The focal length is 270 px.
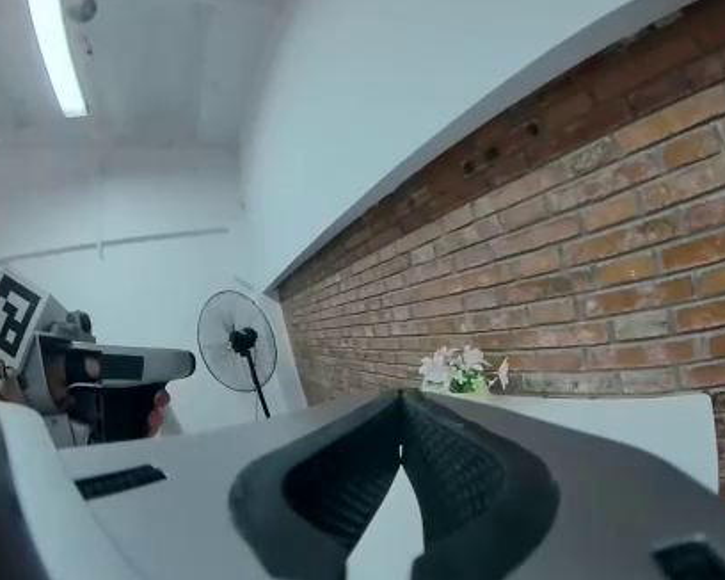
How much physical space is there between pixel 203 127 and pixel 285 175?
181.1 centimetres

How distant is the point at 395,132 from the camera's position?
61.8 centimetres

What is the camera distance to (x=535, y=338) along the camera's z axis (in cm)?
55.1

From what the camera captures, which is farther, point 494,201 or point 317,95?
point 317,95

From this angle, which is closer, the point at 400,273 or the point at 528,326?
the point at 528,326

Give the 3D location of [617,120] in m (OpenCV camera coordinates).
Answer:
(0.458, -0.302, 0.294)

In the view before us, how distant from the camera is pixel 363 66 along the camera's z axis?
662mm

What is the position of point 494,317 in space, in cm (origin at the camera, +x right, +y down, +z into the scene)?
(34.0, 7.8, 64.3)

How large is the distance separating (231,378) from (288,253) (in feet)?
4.272

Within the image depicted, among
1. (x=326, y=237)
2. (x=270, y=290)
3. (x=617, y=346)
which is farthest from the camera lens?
(x=270, y=290)

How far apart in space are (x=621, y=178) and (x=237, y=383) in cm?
259.0

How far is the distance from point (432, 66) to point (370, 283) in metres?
0.825

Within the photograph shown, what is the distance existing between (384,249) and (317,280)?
751 mm

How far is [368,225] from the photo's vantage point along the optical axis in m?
1.061

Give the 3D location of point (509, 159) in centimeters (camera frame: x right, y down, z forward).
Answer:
(33.4, -29.9, 51.1)

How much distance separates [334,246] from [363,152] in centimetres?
64.7

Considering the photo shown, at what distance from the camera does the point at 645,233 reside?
0.310 meters

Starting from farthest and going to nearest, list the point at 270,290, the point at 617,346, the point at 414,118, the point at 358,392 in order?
1. the point at 270,290
2. the point at 358,392
3. the point at 414,118
4. the point at 617,346

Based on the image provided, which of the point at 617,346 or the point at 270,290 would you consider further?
the point at 270,290

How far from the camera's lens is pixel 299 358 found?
2400mm

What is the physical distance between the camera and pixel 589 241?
1.335 ft

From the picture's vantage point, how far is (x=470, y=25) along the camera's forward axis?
35.7 centimetres

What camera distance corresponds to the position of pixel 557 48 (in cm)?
25.9
